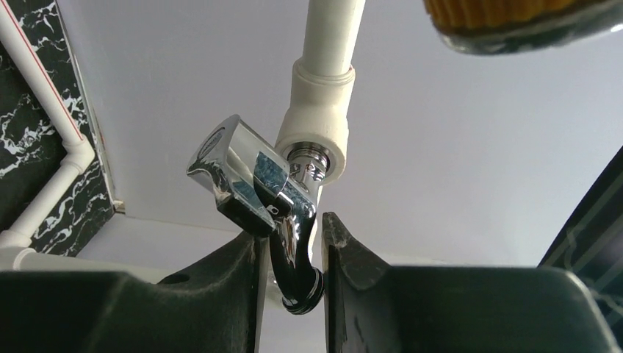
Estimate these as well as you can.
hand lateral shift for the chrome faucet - 8 millimeters to the left.
